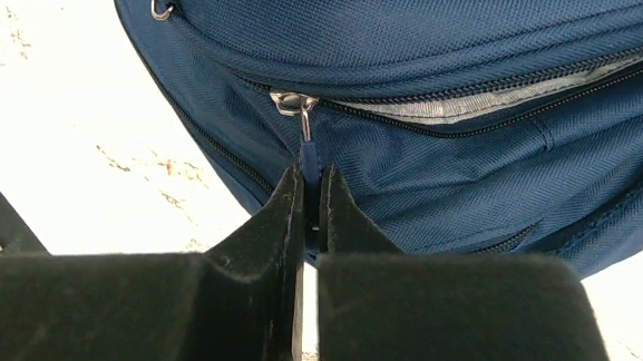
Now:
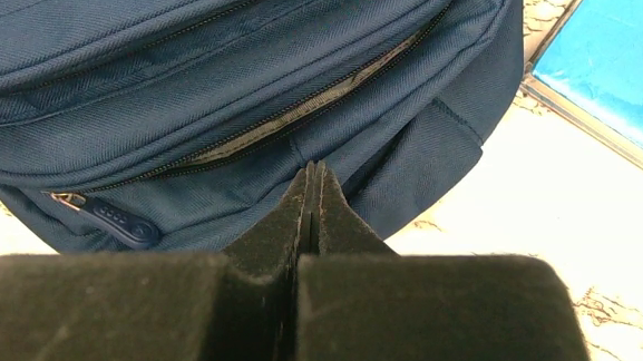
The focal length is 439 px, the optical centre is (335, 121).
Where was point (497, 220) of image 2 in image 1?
out of view
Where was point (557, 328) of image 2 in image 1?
on the gripper
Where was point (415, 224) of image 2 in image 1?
hidden
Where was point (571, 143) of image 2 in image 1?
out of view
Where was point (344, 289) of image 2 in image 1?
on the gripper
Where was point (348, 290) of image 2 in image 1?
on the gripper
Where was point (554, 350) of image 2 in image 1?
on the gripper
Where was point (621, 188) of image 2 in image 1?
out of view
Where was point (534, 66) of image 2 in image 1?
out of view
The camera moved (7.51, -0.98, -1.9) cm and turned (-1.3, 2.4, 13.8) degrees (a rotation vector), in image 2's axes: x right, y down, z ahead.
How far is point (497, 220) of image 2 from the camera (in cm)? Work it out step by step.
Same point in image 1: out of view, so can't triangulate
Estimated depth ≈ 24.7 cm
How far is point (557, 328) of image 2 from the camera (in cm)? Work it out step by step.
Same point in image 1: it moves with the camera, so can't triangulate
Estimated depth ≈ 3.1 cm
